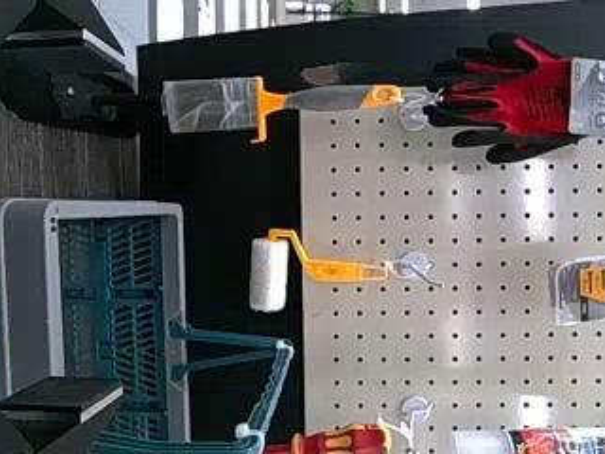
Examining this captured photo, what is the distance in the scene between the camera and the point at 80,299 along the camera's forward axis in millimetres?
421

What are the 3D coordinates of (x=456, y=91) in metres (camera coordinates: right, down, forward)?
(0.161, -0.141, 0.417)

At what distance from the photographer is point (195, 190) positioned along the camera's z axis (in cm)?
57.4

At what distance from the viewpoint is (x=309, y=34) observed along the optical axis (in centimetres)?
56.8

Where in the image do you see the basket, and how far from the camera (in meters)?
(27, 284), 0.239 meters

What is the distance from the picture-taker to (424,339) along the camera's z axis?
49.3cm

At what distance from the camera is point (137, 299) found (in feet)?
1.386

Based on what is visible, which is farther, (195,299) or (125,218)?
(195,299)

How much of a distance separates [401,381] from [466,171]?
268 millimetres

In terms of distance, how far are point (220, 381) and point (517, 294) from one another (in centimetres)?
41.1

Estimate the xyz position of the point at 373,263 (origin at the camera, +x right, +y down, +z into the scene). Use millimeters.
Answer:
(87, 45, 495)

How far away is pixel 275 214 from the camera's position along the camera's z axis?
0.552m

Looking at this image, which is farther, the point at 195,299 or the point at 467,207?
the point at 195,299

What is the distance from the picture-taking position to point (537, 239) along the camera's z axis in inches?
18.82

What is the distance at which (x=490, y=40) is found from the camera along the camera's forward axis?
0.417 metres

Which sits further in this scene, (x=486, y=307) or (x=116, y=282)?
(x=486, y=307)

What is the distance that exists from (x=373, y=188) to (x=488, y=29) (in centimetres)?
27.0

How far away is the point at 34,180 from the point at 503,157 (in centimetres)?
51.5
